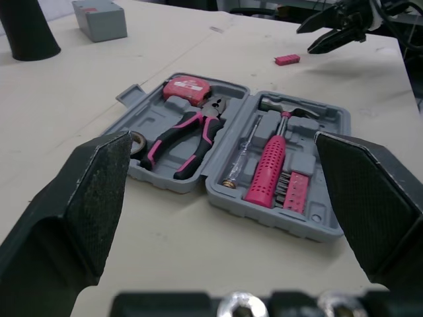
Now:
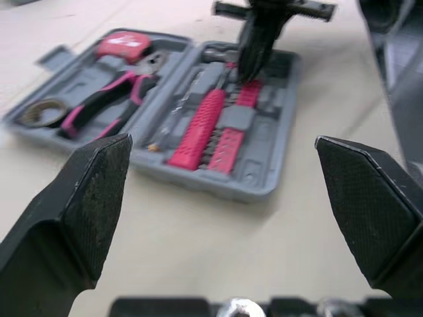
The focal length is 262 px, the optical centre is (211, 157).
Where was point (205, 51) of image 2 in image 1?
[262, 100]
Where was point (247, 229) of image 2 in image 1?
[323, 266]
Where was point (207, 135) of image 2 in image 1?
[277, 176]
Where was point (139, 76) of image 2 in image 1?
[207, 118]
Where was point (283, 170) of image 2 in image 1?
hidden
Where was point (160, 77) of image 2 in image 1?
[225, 120]
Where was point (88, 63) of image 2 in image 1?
[154, 100]
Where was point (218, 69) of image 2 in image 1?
[276, 117]
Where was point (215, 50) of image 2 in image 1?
[270, 99]
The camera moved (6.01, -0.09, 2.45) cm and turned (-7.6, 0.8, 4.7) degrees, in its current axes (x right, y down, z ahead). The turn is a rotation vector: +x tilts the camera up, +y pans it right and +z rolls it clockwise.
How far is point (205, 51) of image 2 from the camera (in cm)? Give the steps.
Match in image 1: (262, 100)
Lens distortion: small
Corrected for the turn = (262, 100) rotated by (7.6, -0.8, -4.7) degrees = (254, 58)
Parallax in x = 254 − 205 = 49 px
Pixels from centre = 254 − 211 = 43 px
Depth = (focal length × move right − pixels from centre × move ahead) / parallax = (262 × 6.01 − 43 × 2.45) / 49 = (1574.62 − 105.35) / 49 = 1469.27 / 49 = 30.0 cm
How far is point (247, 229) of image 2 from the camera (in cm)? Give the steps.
Match in image 1: (323, 266)
Lens distortion: small
Corrected for the turn = (323, 266) rotated by (7.6, -0.8, -4.7) degrees = (321, 218)
Parallax in x = 321 − 247 = 74 px
Pixels from centre = 321 − 211 = 110 px
Depth = (focal length × move right − pixels from centre × move ahead) / parallax = (262 × 6.01 − 110 × 2.45) / 74 = (1574.62 − 269.5) / 74 = 1305.12 / 74 = 17.6 cm
